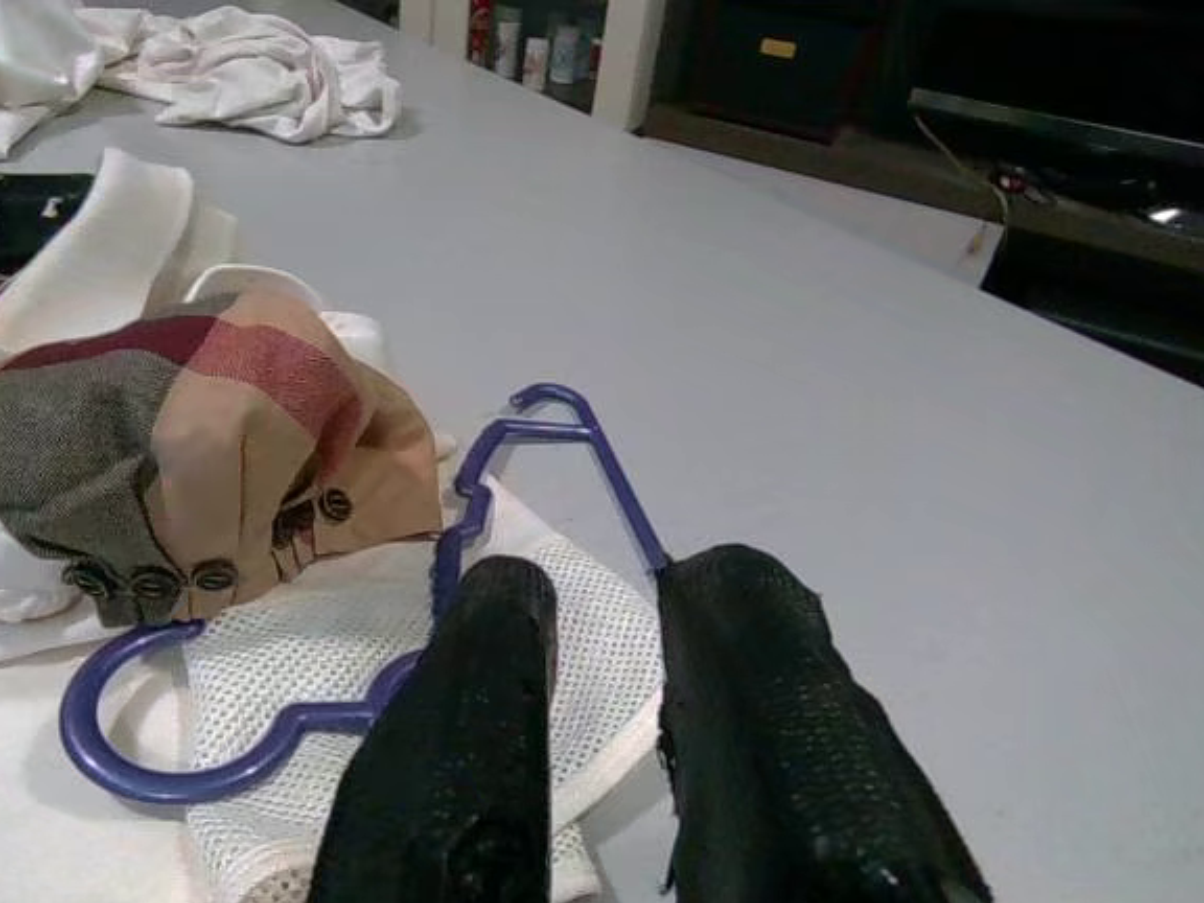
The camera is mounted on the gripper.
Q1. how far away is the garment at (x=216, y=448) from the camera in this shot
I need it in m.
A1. 0.190 m.

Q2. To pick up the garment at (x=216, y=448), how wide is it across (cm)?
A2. 7.5 cm.

